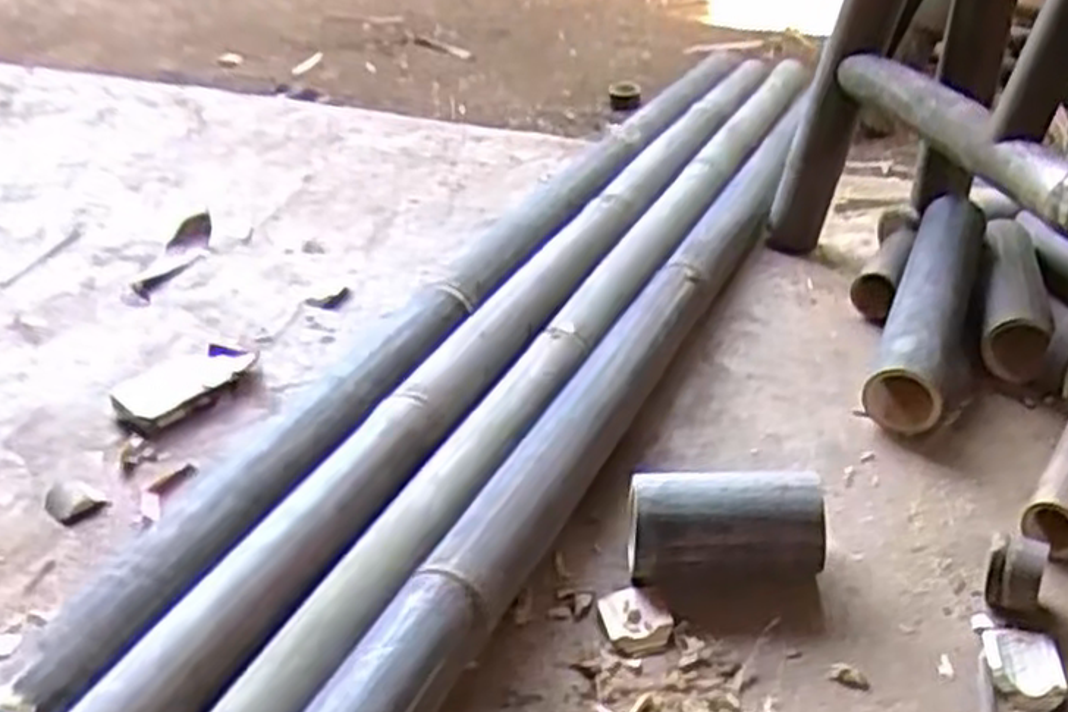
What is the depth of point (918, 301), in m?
1.037
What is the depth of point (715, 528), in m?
0.741
